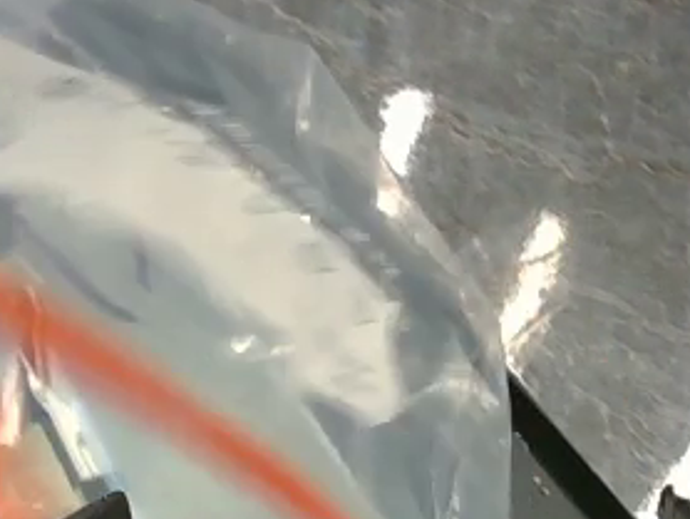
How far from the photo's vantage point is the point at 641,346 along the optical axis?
30.5 cm

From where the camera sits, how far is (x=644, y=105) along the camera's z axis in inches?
11.39

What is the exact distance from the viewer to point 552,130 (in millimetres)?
324

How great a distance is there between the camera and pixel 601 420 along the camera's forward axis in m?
0.327

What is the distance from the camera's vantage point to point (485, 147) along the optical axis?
1.167ft

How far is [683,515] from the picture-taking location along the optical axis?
131 mm

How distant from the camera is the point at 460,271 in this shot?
37.9cm
